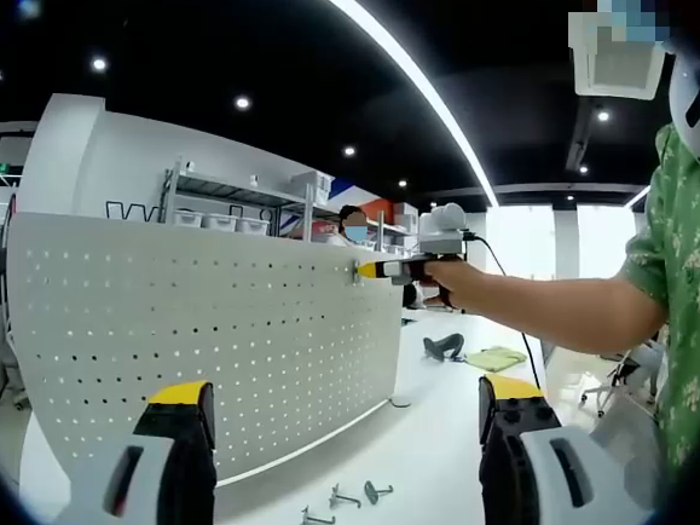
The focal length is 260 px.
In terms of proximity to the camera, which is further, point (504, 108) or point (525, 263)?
point (525, 263)

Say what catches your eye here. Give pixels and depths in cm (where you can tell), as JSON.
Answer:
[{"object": "green patterned sleeve", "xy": [663, 270]}, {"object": "white perforated mounting plate", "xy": [215, 342], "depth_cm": 26.2}, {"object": "table", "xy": [433, 451], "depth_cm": 35.9}]

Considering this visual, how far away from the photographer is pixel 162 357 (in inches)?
8.20

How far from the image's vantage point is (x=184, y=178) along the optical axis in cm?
173.4

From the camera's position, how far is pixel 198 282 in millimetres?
248

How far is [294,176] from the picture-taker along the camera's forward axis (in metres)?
3.17

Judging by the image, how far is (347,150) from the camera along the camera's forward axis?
361.9cm

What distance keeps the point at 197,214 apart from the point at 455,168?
418.4cm

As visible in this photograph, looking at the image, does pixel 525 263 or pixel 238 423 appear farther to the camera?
pixel 525 263

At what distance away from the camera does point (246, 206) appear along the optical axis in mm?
2808

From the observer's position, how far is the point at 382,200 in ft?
16.71

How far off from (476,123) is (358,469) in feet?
11.78

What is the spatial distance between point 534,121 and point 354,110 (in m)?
2.37

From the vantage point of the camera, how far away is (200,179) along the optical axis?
72.49 inches

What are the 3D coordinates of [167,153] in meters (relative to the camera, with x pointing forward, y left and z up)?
(1.978, 1.889, 1.147)

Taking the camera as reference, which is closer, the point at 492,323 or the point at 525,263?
the point at 492,323

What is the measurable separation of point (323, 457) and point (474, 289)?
37.2 cm

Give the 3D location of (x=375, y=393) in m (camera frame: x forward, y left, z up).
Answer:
(0.534, -0.060, -0.302)
